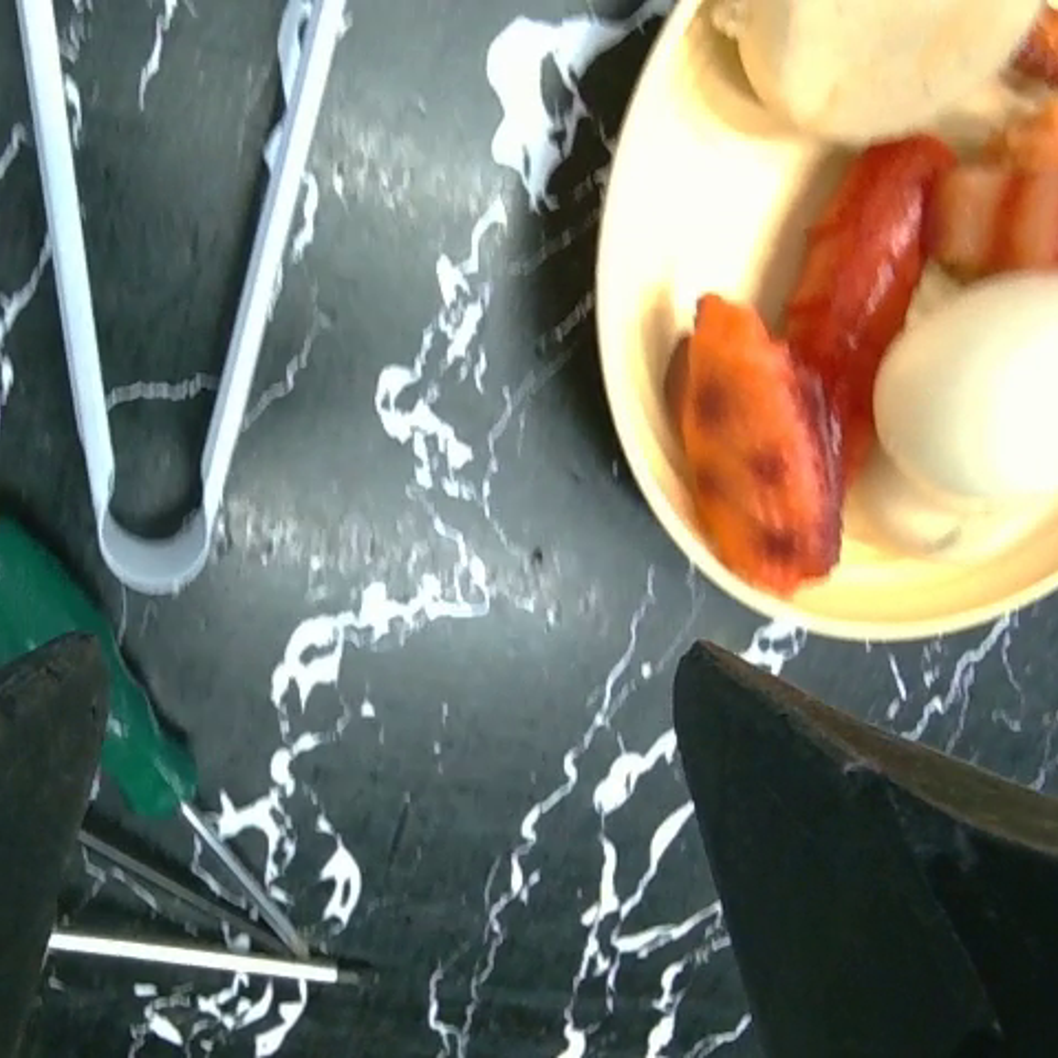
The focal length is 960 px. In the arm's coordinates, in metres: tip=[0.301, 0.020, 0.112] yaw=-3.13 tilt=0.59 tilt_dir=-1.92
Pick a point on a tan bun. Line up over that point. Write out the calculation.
Tan bun: at (862, 67)
Spot straight below the gripper: (302, 488)
Offset right in the picture ≈ 0.114 m
Offset up in the picture ≈ 0.095 m
Picture right, in the arm's axes = (cos(yaw), sin(yaw)) = (cos(-3.13), sin(-3.13)) = (-1.000, -0.012)
Picture up, in the arm's axes = (-sin(yaw), cos(yaw)) = (0.012, -1.000)
Move = offset right × picture right + offset up × picture up = 0.114 × (-1.000, -0.012) + 0.095 × (0.012, -1.000) = (-0.113, -0.096) m
Goal = tip + move = (0.301, 0.020) + (-0.113, -0.096) = (0.188, -0.076) m
Distance to move = √((-0.113)² + (-0.096)²) = 0.148 m
Lined up to begin with (within 0.02 m)? 0.148 ≥ 0.02, so no
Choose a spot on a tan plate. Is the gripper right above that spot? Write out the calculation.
Tan plate: at (719, 186)
Spot straight below the gripper: (302, 488)
Offset right in the picture ≈ 0.102 m
Offset up in the picture ≈ 0.072 m
Picture right, in the arm's axes = (cos(yaw), sin(yaw)) = (cos(-3.13), sin(-3.13)) = (-1.000, -0.012)
Picture up, in the arm's axes = (-sin(yaw), cos(yaw)) = (0.012, -1.000)
Move = offset right × picture right + offset up × picture up = 0.102 × (-1.000, -0.012) + 0.072 × (0.012, -1.000) = (-0.101, -0.073) m
Goal = tip + move = (0.301, 0.020) + (-0.101, -0.073) = (0.200, -0.053) m
Distance to move = √((-0.101)² + (-0.073)²) = 0.125 m
Lined up (within 0.02 m)? 0.125 ≥ 0.02, so no
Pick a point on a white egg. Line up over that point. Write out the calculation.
White egg: at (1019, 391)
Spot straight below the gripper: (302, 488)
Offset right in the picture ≈ 0.140 m
Offset up in the picture ≈ 0.031 m
Picture right, in the arm's axes = (cos(yaw), sin(yaw)) = (cos(-3.13), sin(-3.13)) = (-1.000, -0.012)
Picture up, in the arm's axes = (-sin(yaw), cos(yaw)) = (0.012, -1.000)
Move = offset right × picture right + offset up × picture up = 0.140 × (-1.000, -0.012) + 0.031 × (0.012, -1.000) = (-0.140, -0.033) m
Goal = tip + move = (0.301, 0.020) + (-0.140, -0.033) = (0.161, -0.013) m
Distance to move = √((-0.140)² + (-0.033)²) = 0.144 m
Lined up to begin with (within 0.02 m)? 0.144 ≥ 0.02, so no
